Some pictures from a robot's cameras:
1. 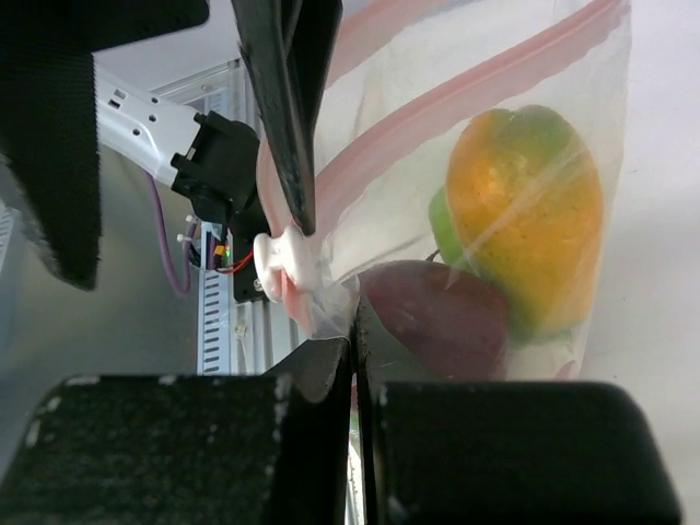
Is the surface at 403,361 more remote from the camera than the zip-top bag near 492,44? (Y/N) N
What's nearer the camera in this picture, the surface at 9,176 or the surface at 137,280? the surface at 9,176
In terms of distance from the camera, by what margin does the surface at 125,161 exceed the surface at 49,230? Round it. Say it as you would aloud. fifty-four centimetres
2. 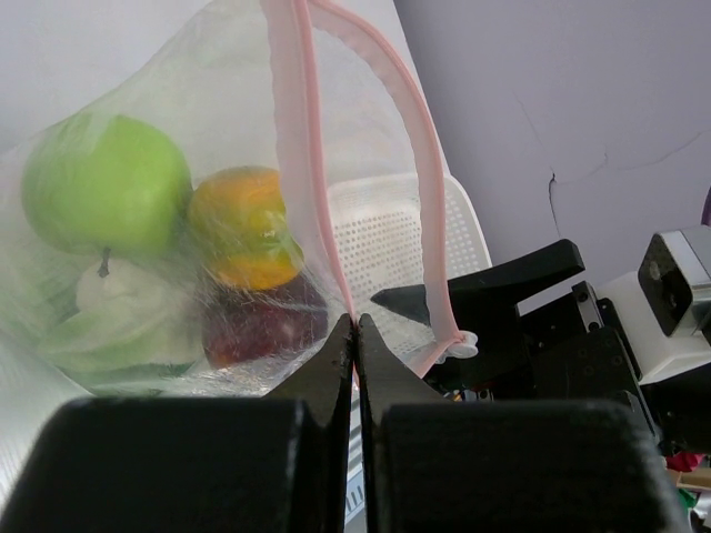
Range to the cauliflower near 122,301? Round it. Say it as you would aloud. twenty-seven centimetres
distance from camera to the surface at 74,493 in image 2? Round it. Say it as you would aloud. three centimetres
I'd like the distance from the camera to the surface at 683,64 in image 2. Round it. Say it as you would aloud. sixty-four centimetres
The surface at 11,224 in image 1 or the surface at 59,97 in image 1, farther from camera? the surface at 11,224 in image 1
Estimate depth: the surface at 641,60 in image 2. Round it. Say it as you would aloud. sixty-seven centimetres
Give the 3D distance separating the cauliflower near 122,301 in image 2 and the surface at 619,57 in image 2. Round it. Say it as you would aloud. seventy-nine centimetres
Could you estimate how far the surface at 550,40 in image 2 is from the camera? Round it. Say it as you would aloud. seventy-four centimetres
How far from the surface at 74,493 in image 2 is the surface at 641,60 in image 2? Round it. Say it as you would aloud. eighty-six centimetres
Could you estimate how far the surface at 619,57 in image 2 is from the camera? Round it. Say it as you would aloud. sixty-nine centimetres
